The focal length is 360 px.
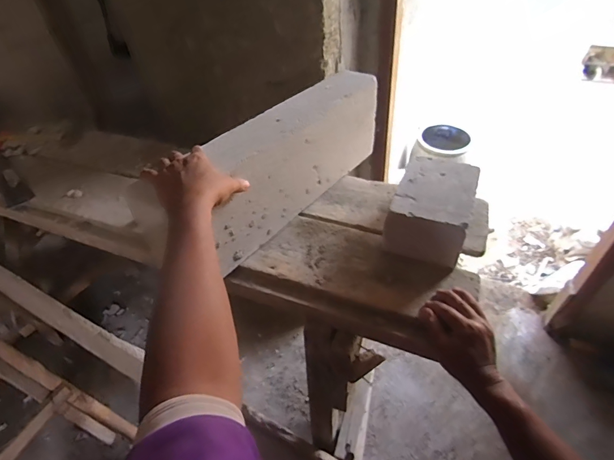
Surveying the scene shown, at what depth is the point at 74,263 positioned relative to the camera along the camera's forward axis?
174.4cm

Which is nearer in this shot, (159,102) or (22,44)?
(159,102)

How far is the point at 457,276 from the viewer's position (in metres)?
0.614

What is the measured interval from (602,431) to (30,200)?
5.931 feet

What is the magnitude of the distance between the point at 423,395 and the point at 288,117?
1.235 meters

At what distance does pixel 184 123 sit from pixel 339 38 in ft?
1.952

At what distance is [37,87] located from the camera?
141.5cm

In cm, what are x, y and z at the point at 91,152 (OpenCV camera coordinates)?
(-61.6, -22.1, 103.5)

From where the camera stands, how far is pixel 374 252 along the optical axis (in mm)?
672

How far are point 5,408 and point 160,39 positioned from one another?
1.609 metres

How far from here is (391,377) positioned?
146.6cm

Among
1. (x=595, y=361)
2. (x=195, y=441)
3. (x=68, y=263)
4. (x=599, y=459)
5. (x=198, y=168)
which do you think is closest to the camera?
(x=195, y=441)

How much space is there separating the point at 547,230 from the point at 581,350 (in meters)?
0.773

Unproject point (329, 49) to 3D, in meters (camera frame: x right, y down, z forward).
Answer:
(0.058, -0.473, 0.948)

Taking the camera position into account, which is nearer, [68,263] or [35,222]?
[35,222]

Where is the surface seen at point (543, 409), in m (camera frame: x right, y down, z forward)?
(0.853, 0.649, 1.305)

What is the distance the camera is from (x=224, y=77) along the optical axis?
1100 millimetres

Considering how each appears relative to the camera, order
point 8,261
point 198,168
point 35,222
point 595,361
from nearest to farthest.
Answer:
point 198,168 < point 35,222 < point 595,361 < point 8,261

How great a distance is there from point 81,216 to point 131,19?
1.993 ft

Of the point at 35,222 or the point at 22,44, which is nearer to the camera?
the point at 35,222

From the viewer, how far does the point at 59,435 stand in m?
1.441

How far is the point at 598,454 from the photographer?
45.83 inches

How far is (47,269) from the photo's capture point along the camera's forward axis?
167.2 cm
